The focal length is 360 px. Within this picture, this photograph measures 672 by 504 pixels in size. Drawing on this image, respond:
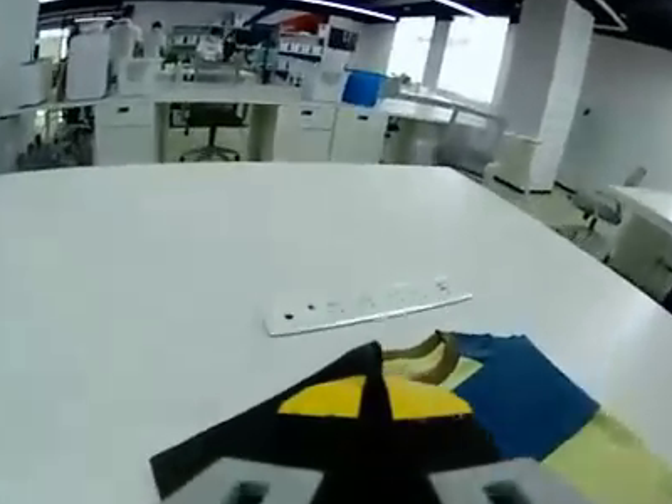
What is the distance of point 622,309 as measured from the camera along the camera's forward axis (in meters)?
0.495

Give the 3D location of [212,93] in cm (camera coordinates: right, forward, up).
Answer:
(-85.4, 211.9, 104.8)

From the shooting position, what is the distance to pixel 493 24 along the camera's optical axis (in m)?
4.470

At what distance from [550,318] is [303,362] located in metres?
0.374

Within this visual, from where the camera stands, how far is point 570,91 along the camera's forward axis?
3354 mm

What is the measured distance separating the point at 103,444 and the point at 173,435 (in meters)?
0.069

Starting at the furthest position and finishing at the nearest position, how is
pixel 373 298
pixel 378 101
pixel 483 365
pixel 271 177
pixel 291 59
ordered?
pixel 291 59 → pixel 378 101 → pixel 271 177 → pixel 373 298 → pixel 483 365

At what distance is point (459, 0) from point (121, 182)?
5.828m

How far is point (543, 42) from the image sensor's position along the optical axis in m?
3.159

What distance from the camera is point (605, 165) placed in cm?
365.5

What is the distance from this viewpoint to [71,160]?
1995 mm

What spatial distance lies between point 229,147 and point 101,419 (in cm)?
374.8

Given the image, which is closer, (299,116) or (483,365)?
(483,365)

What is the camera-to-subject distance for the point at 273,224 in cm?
61.1

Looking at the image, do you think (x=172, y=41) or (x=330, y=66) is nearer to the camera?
(x=330, y=66)

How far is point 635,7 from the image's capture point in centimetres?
225.4

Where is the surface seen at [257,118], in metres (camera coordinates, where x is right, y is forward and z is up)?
(-0.630, 2.604, 1.035)

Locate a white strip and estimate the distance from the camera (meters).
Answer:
(367,308), 0.447 meters
